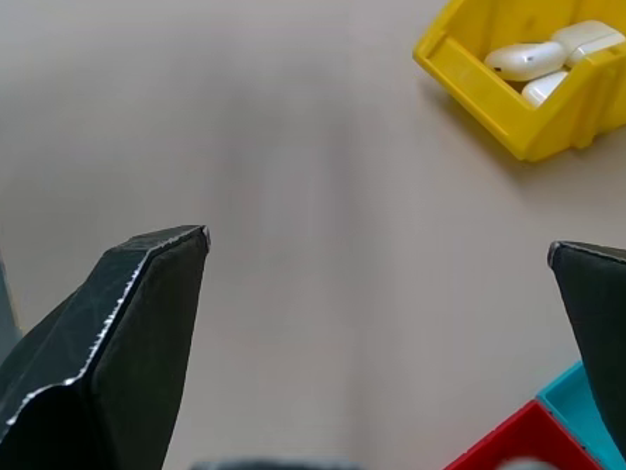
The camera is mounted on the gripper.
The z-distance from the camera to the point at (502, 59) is 36 cm.
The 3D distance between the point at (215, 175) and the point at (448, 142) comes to 15 cm.
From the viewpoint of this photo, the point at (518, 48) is 36 cm away.
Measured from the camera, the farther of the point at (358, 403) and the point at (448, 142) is the point at (448, 142).
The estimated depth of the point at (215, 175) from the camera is 34 cm.
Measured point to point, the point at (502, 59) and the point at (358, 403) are 25 cm apart.
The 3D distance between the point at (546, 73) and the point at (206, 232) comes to 33 cm.
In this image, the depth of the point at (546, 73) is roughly 36 cm.
